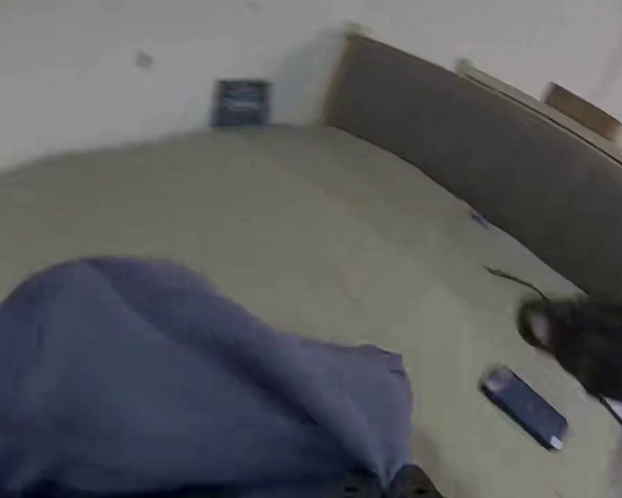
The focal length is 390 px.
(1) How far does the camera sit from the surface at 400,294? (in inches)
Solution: 24.0 in
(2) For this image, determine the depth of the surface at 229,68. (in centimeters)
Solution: 102.3 cm
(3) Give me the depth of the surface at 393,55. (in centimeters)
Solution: 98.0 cm
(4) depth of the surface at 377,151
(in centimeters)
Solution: 105.8 cm
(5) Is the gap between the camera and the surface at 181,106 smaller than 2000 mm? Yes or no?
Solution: yes
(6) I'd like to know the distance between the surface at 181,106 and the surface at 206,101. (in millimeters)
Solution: 75 mm
